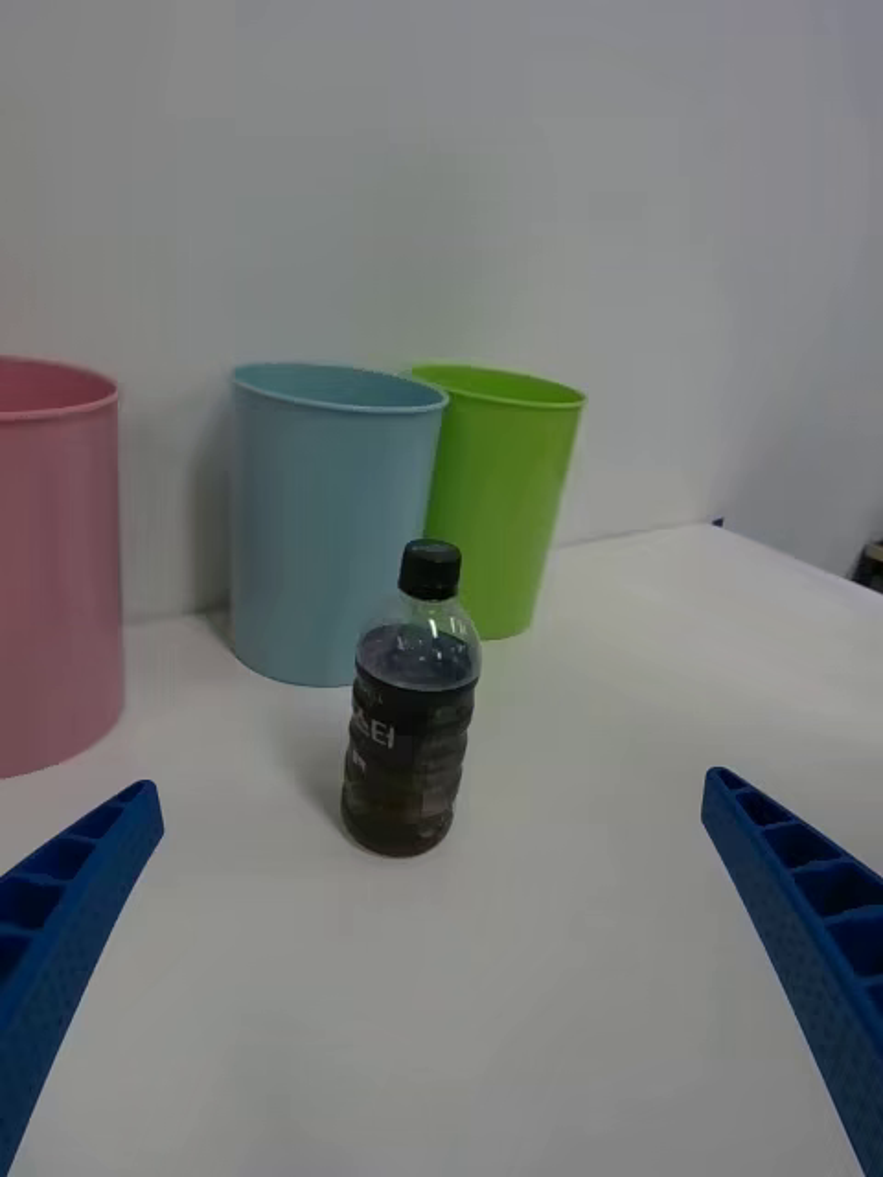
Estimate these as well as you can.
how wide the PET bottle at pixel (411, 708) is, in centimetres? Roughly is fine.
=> 7 centimetres.
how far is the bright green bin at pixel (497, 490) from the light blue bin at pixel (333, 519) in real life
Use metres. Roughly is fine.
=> 0.16 metres.
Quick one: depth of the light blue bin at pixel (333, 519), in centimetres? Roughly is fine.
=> 50 centimetres.
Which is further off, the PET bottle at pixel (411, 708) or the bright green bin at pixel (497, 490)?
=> The bright green bin.
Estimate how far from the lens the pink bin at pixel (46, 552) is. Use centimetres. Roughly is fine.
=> 39 centimetres.
